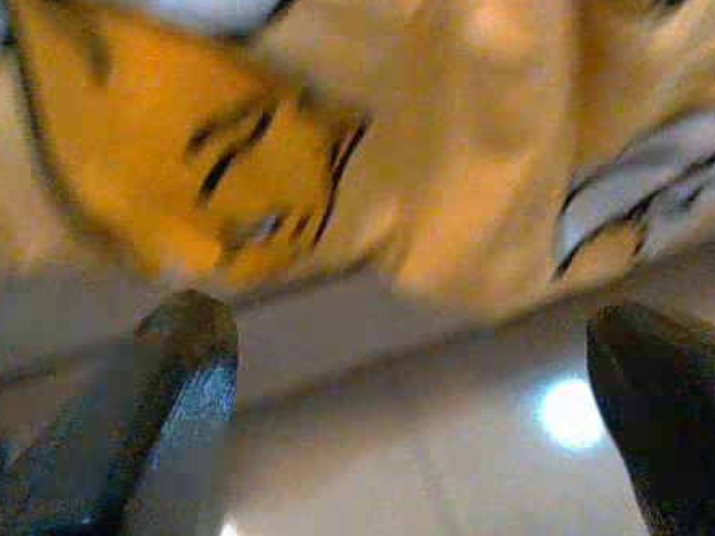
Judging by eye, the spot at (153,424) is 6.9 cm from the camera.
Judging by eye, the spot at (659,4) is 29.1 cm from the camera.
Judging by eye, the spot at (472,142) is 31.9 cm from the camera.
Judging by eye, the spot at (607,76) is 32.4 cm from the camera.
Judging by eye, the spot at (268,7) is 23.7 cm from the camera.
Judging by eye, the spot at (520,71) is 27.9 cm from the camera.
